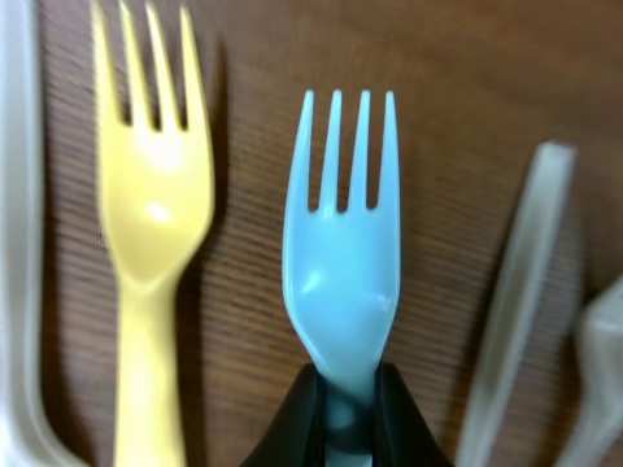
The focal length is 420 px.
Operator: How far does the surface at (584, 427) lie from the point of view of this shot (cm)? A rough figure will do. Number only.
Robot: 12
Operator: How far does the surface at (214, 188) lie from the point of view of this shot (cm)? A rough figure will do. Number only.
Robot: 11
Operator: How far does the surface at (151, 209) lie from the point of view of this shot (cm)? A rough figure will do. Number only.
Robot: 10
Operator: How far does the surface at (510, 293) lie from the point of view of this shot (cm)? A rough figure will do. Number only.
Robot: 11
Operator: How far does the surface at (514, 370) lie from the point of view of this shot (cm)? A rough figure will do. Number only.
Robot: 12
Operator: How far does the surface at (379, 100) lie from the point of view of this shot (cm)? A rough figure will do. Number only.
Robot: 10
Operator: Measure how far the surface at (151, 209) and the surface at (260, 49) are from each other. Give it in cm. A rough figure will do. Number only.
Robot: 4
